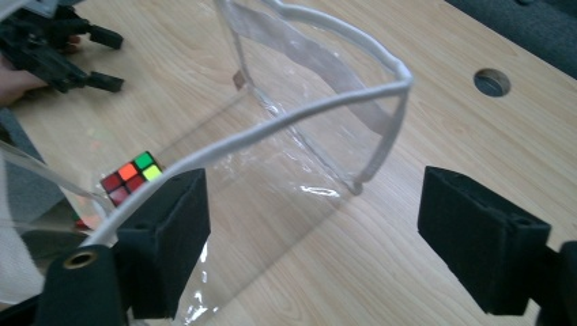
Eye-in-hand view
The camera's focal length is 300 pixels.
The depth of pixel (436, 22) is 44.0 cm.
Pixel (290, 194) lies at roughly 34.5 cm from the camera.
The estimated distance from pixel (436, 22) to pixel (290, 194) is 34.5 cm.
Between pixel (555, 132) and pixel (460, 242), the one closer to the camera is pixel (460, 242).
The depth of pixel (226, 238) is 32.7 cm.
